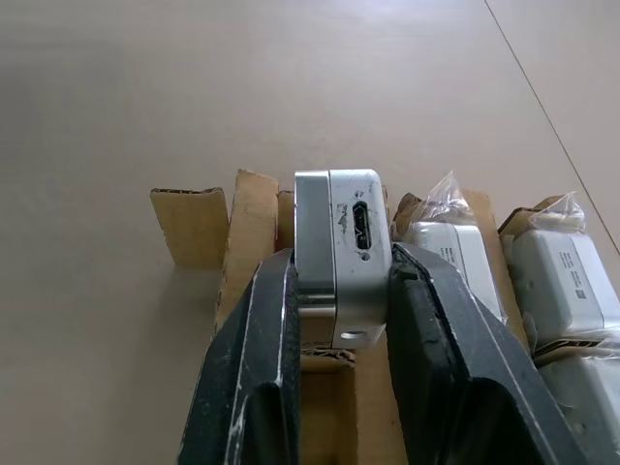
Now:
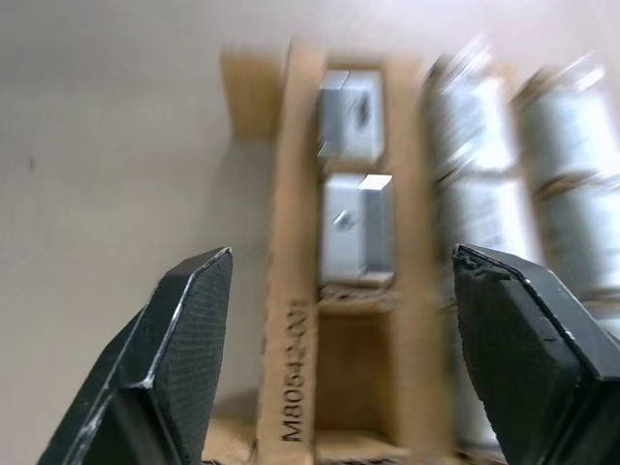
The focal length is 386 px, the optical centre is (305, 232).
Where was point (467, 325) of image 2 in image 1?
on the gripper
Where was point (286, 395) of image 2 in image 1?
out of view
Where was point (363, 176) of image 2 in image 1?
moved
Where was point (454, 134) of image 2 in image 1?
hidden
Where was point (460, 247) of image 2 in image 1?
on the gripper
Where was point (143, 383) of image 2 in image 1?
on the gripper
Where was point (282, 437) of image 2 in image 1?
out of view
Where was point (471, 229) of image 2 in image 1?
hidden
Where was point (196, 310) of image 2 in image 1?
on the gripper
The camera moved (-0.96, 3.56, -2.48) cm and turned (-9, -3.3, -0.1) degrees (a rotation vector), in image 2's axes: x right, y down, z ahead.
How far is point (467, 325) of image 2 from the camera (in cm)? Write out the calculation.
In image 1: it moves with the camera, so can't triangulate
Estimated depth ~ 9.1 cm
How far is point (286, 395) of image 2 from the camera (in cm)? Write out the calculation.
In image 1: out of view, so can't triangulate
Estimated depth ~ 11.5 cm
